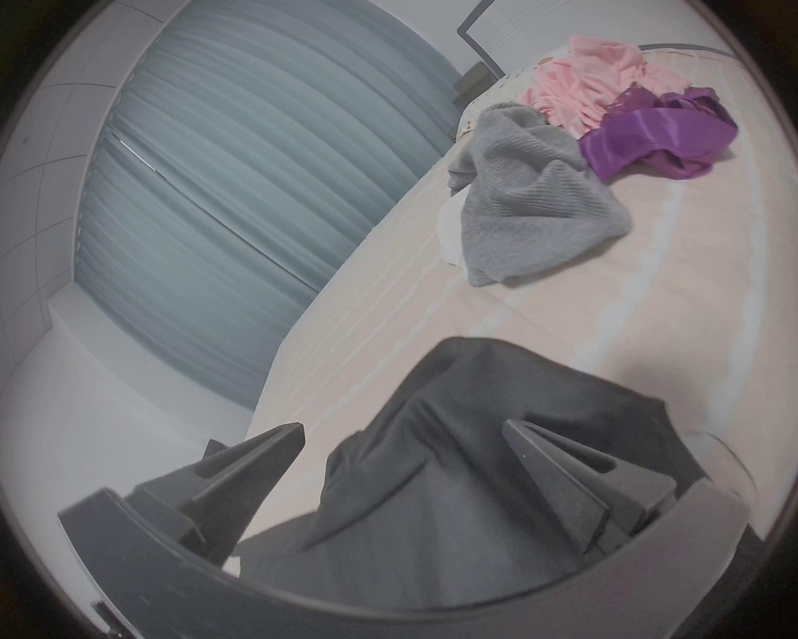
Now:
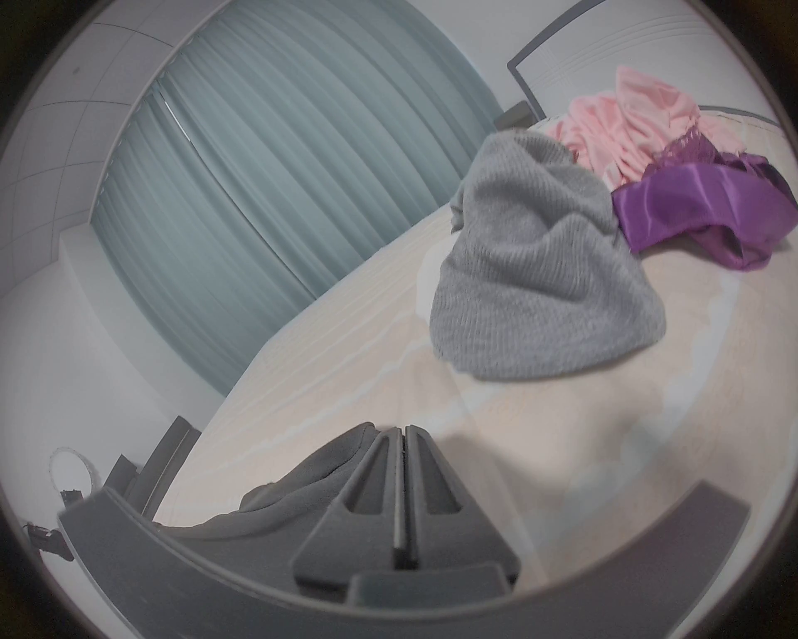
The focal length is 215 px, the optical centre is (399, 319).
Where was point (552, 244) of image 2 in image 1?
[544, 182]
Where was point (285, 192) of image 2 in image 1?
[265, 196]
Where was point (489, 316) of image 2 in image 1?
[512, 238]
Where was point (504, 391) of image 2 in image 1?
[534, 287]
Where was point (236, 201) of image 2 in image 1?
[217, 216]
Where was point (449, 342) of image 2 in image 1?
[487, 263]
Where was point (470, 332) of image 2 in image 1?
[501, 252]
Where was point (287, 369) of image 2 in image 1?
[322, 351]
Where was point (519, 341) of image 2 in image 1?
[537, 247]
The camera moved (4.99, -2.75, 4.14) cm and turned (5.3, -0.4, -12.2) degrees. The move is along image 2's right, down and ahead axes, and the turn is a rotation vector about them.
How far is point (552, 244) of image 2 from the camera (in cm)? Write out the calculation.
In image 1: (544, 182)
Lens distortion: too large to triangulate
Depth by eye ≈ 8.8 cm
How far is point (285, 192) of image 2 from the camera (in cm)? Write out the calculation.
In image 1: (265, 196)
Lens distortion: too large to triangulate
Depth by eye ≈ 109.0 cm
